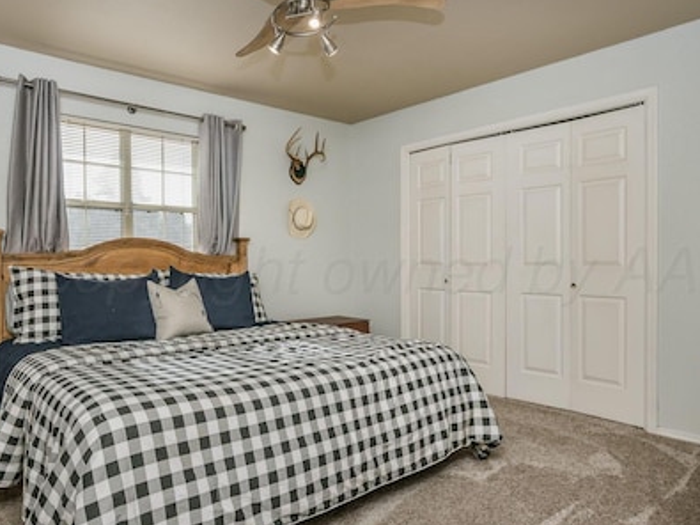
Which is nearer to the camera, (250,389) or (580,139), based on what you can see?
(250,389)

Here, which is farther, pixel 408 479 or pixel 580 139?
pixel 580 139

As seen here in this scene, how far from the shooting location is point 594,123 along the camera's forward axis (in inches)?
149

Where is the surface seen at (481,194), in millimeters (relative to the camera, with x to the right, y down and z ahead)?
(1003, -531, 4377)

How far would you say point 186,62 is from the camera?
357 centimetres

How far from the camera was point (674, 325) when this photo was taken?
11.3ft

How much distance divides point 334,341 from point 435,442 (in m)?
0.76

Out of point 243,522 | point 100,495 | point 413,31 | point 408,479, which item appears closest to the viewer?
point 100,495

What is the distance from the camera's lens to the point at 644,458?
3.03 meters

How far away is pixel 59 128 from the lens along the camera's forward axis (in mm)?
3329

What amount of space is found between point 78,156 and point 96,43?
2.54 feet

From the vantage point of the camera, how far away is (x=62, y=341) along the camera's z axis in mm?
2825

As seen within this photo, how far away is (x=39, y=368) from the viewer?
2.16m

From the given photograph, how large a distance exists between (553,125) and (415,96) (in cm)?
111

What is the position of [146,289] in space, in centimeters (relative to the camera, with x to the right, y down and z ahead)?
(-126, 17, 317)

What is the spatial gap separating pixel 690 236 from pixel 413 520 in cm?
239

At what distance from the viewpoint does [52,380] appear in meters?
1.96

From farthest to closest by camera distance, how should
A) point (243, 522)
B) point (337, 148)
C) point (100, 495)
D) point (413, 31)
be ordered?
1. point (337, 148)
2. point (413, 31)
3. point (243, 522)
4. point (100, 495)

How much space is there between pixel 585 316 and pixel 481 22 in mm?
2040

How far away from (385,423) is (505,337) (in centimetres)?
215

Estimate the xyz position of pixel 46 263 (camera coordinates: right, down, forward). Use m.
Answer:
(-1.97, 0.01, 3.27)

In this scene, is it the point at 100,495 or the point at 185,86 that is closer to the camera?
the point at 100,495

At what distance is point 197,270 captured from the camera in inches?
158
